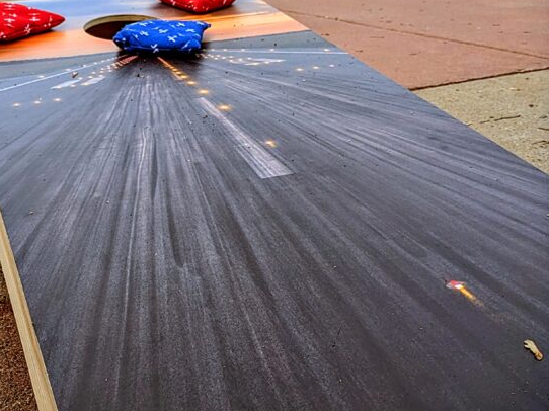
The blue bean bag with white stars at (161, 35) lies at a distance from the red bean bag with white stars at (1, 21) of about 0.3 m.
